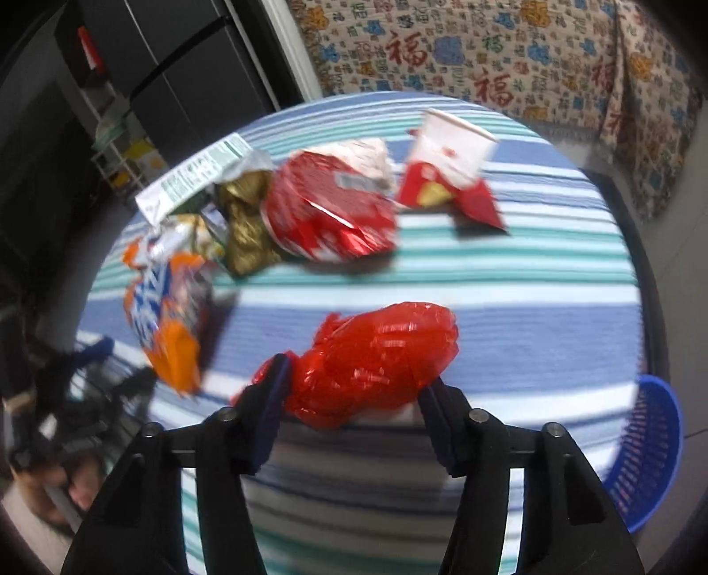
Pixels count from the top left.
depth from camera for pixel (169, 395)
0.164 meters
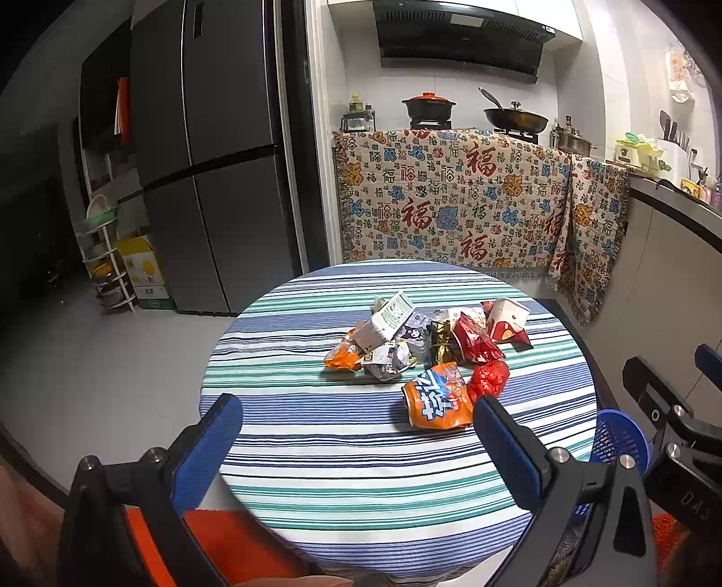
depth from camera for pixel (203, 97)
0.831 meters
